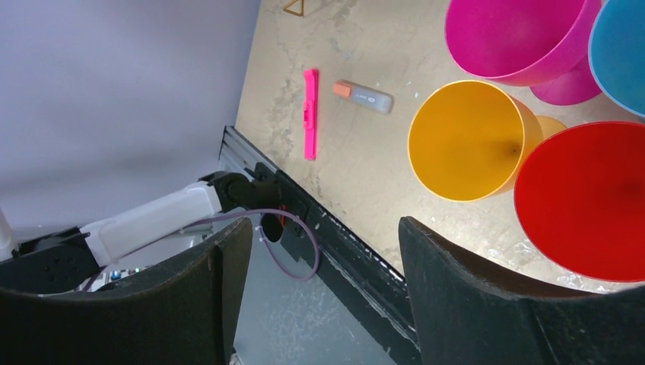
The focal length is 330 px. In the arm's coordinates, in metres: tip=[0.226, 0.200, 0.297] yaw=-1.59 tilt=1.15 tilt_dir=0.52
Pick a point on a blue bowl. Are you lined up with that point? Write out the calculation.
Blue bowl: pixel (617, 41)
Spot straight below the gripper: (539, 202)
Gap right in the picture ≈ 0.081 m
Gap up in the picture ≈ 0.095 m
Picture right, in the arm's axes = (cos(yaw), sin(yaw)) = (cos(-1.59), sin(-1.59)) = (-0.019, -1.000)
Picture up, in the arm's axes = (-sin(yaw), cos(yaw)) = (1.000, -0.019)
Move = gap right × picture right + gap up × picture up = 0.081 × (-0.019, -1.000) + 0.095 × (1.000, -0.019) = (0.093, -0.083) m
Goal = tip + move = (0.226, 0.200) + (0.093, -0.083) = (0.319, 0.117) m
Distance to move = √(0.093² + (-0.083)²) = 0.125 m
Lined up (within 0.02 m)? 0.125 ≥ 0.02, so no
